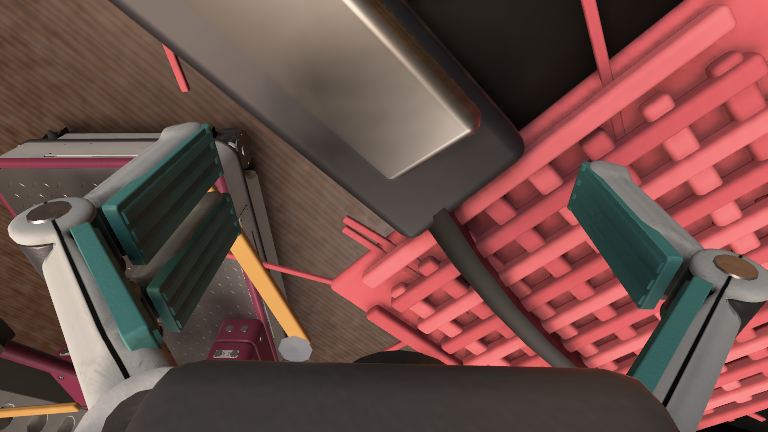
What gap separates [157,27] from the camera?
0.485 feet

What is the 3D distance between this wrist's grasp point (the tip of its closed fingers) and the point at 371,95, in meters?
0.042

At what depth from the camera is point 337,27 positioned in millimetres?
133

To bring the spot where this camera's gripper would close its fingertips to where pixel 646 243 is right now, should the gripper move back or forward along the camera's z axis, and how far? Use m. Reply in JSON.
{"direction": "back", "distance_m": 0.039}

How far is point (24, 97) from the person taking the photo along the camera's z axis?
974 millimetres

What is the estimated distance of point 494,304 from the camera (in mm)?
235

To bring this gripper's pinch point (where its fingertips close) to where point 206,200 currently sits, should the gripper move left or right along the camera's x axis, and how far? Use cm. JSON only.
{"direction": "left", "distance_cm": 6.6}

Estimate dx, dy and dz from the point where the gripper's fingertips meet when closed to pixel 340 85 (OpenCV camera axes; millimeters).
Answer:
(-22, -41, 18)

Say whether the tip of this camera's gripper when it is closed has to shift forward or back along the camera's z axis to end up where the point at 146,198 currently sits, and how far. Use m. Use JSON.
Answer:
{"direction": "back", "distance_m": 0.041}

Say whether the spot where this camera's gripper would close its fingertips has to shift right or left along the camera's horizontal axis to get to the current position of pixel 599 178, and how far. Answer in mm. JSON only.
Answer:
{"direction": "right", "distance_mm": 61}

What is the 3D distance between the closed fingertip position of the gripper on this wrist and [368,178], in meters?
0.053

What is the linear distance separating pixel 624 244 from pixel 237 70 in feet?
0.501

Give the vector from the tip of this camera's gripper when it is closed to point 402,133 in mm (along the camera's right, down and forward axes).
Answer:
(3, -23, 28)

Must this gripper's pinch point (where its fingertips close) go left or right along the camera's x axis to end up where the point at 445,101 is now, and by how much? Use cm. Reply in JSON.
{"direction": "right", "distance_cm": 1.8}

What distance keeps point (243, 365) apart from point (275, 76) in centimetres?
15.3

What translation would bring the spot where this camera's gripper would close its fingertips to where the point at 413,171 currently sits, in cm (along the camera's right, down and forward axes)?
(0.9, -1.0, 4.9)

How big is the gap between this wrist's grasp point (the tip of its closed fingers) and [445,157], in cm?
5.2

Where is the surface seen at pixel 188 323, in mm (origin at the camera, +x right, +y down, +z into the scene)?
(-571, 314, 1102)

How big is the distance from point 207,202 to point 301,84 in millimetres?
62

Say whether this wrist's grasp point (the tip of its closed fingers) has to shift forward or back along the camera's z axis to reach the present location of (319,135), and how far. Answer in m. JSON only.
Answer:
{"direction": "forward", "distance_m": 0.040}
